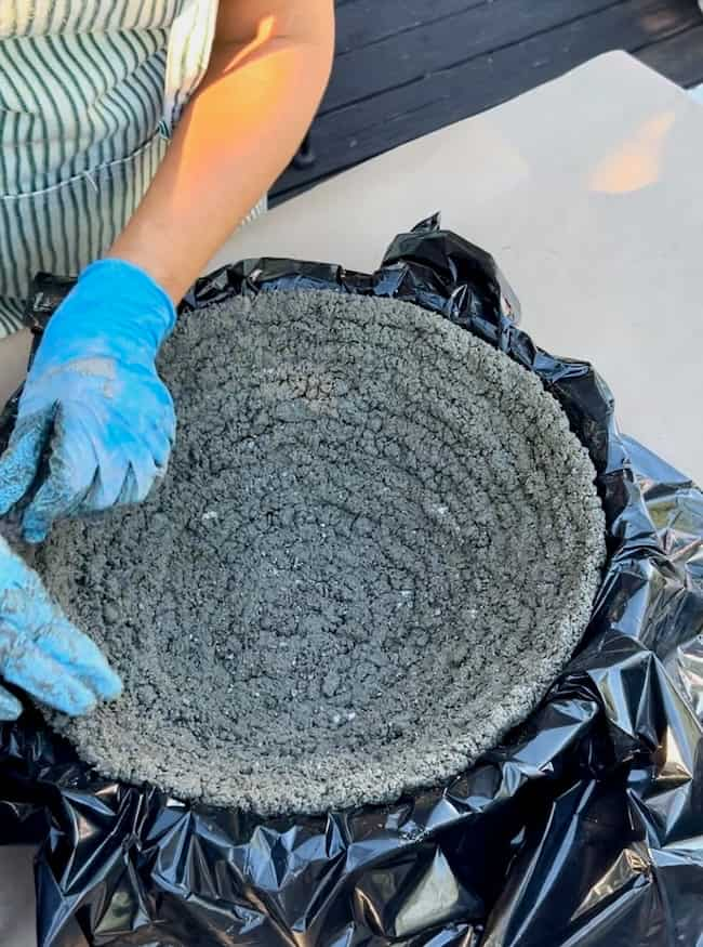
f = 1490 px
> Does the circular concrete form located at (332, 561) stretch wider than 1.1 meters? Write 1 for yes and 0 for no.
0
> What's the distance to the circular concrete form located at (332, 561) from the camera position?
1.167 meters.
